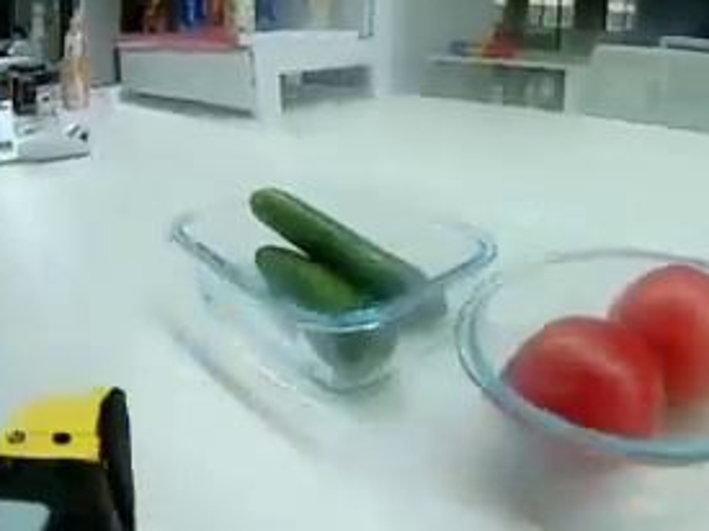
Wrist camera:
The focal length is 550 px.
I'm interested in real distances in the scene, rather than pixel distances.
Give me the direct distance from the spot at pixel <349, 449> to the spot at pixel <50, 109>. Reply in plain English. Roughly 119cm.
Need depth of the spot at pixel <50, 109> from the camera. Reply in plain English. 110cm from the camera.
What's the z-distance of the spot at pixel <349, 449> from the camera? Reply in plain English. Depth: 25cm.
